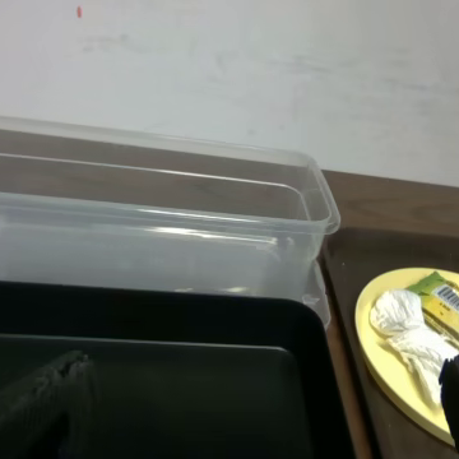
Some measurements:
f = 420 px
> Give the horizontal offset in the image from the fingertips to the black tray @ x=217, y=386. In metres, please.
0.034m left, roughly.
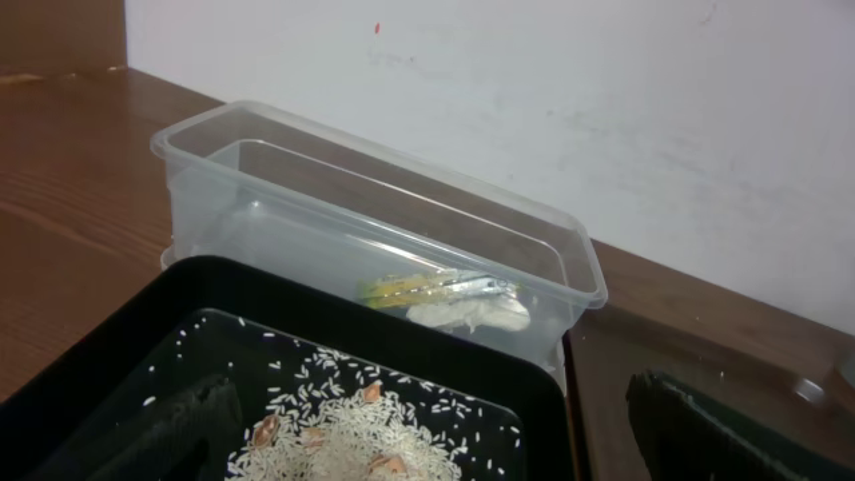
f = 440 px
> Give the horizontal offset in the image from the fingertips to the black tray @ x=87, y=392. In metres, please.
0.171m left, roughly.
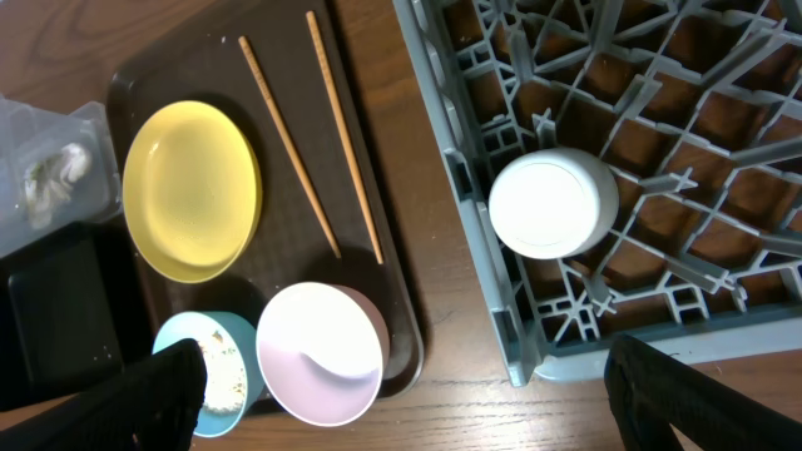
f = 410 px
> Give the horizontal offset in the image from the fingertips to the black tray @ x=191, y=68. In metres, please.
0.222m left, roughly.
